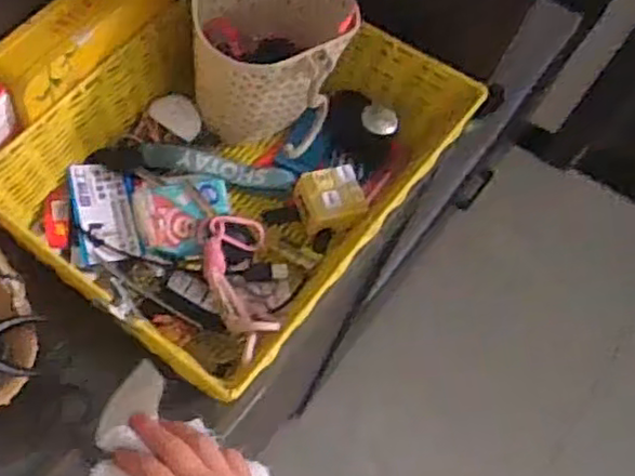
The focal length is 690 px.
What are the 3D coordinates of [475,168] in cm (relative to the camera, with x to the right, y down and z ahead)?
(26.0, -12.0, 130.1)

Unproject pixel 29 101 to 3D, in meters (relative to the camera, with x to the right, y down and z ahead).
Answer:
(-0.212, -0.103, 0.486)

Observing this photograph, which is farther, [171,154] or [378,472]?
[378,472]

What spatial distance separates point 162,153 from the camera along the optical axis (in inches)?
22.37

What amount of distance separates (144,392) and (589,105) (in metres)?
1.44

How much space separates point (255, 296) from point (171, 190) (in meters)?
0.11

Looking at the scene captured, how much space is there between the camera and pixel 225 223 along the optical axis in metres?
0.55

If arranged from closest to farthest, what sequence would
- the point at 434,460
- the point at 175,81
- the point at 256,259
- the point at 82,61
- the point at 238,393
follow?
the point at 238,393
the point at 82,61
the point at 256,259
the point at 175,81
the point at 434,460

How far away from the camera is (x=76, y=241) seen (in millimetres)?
530

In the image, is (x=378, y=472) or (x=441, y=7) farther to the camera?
(x=378, y=472)

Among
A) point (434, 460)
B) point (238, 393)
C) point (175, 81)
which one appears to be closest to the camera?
point (238, 393)

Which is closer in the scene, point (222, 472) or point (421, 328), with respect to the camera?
point (222, 472)

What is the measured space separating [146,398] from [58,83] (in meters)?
0.25

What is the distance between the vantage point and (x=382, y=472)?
54.86 inches

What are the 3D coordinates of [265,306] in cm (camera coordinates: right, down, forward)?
(-4.3, 5.5, 55.8)

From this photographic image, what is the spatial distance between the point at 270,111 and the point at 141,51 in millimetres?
120

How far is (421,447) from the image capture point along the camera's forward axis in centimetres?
141.3

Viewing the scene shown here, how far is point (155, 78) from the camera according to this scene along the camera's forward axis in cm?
60.8

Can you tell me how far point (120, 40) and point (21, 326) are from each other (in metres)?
0.24

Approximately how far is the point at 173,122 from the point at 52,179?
0.385 ft

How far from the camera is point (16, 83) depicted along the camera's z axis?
481 mm

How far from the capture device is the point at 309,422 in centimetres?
140.8

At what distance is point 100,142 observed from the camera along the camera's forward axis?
569mm
